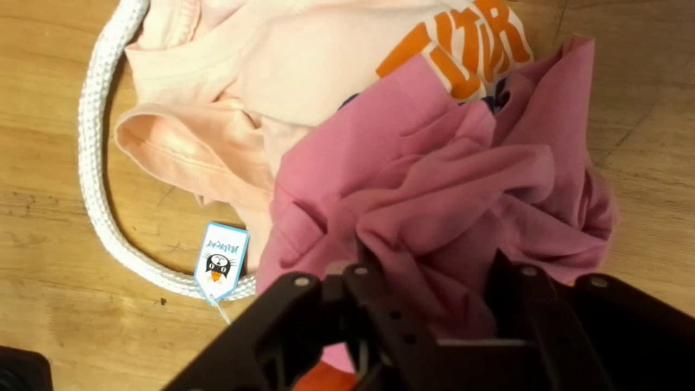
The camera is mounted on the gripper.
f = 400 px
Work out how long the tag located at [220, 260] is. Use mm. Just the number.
55
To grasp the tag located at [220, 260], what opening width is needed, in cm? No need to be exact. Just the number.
3
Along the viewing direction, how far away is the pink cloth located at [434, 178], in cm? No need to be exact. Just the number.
14
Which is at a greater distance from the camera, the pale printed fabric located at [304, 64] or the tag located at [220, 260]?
tag
